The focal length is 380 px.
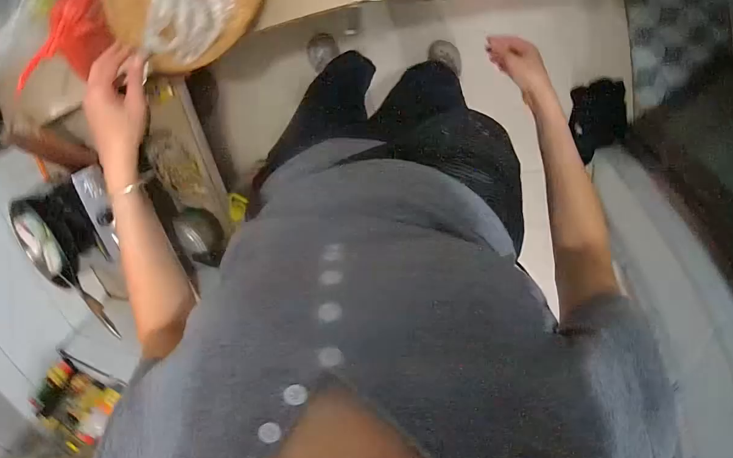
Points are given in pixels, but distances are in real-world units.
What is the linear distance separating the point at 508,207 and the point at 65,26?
0.667m

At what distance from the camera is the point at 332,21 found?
1084 millimetres

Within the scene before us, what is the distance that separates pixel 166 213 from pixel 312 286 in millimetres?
1184

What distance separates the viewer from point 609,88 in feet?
3.414

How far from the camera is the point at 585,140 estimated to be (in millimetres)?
1149

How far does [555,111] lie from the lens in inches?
16.17

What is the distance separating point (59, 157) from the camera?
0.701 m

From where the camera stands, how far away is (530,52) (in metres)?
0.463

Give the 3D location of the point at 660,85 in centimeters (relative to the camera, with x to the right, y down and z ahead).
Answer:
(111.0, -45.1, 98.5)

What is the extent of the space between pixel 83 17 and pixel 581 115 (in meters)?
1.399

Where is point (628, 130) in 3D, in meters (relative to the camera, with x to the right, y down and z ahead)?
(0.965, -0.301, 1.083)

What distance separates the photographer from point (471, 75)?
112.8cm

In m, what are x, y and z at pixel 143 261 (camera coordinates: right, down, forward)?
(-0.242, 0.045, 0.359)

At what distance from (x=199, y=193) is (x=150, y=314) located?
0.926 m

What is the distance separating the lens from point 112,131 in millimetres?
310

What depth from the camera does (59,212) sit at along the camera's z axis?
756mm

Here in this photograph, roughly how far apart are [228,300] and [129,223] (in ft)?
0.734
